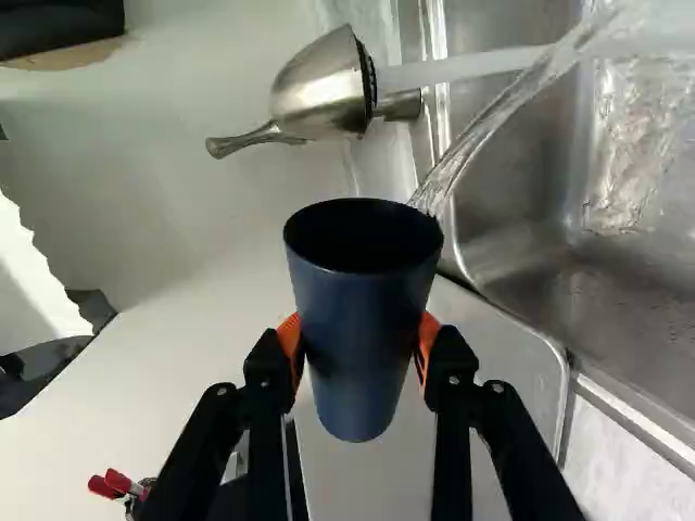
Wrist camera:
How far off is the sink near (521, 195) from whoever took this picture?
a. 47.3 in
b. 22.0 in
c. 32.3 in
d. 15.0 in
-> d
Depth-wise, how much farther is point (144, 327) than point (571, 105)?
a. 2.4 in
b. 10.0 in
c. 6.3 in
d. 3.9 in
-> d
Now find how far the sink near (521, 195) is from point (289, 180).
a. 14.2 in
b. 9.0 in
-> a
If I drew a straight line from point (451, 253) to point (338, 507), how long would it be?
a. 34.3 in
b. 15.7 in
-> b
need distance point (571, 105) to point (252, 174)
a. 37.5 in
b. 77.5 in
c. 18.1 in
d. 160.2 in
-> c
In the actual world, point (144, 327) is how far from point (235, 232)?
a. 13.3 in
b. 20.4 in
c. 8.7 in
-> c
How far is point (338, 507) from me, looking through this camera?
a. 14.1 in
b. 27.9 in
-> a
